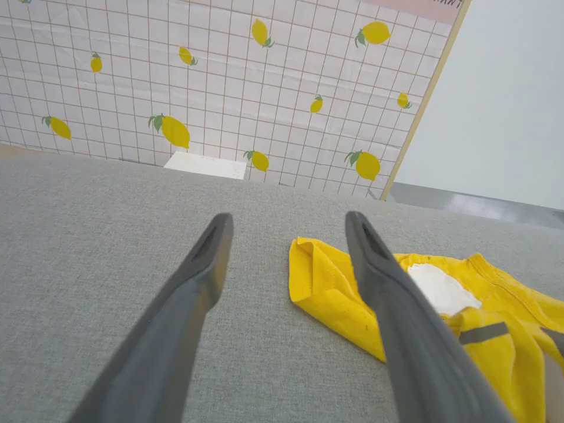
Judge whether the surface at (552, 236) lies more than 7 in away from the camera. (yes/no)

Yes

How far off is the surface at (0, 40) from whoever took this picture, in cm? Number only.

66.9

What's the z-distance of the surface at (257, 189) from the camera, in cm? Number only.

36.6

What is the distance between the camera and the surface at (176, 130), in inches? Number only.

32.5

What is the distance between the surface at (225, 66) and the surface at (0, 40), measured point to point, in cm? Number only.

58.6

